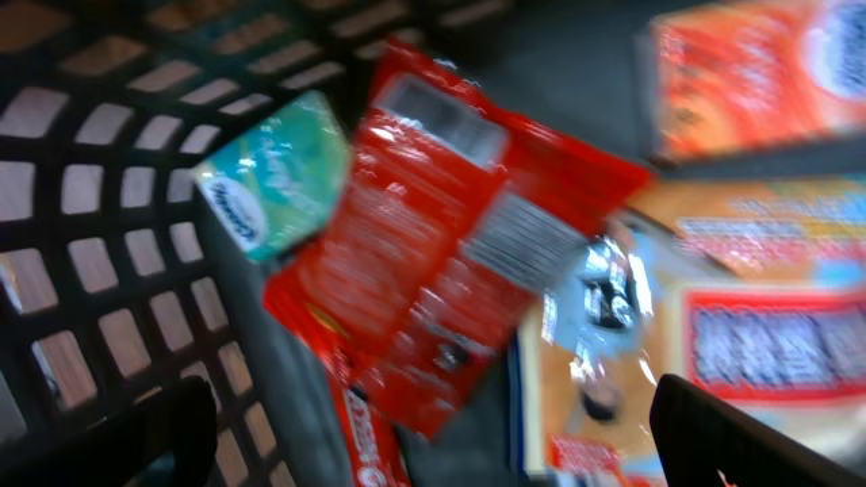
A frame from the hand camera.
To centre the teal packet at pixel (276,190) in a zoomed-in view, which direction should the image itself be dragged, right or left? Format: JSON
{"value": "right"}
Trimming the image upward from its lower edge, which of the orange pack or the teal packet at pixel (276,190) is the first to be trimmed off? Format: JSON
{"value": "the teal packet"}
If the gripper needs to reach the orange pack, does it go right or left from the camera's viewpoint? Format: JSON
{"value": "right"}
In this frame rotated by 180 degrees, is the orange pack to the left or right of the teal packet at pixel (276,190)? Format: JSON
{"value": "left"}
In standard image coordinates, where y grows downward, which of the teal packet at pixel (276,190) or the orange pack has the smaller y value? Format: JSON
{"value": "the orange pack"}
